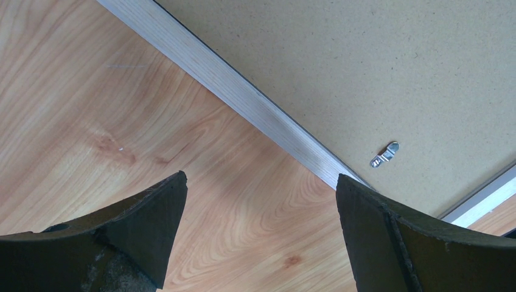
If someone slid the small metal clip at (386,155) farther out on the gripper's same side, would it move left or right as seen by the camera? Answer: Right.
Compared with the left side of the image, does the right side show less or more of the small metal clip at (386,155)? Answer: More.
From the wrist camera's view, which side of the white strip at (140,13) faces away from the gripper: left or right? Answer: Left.
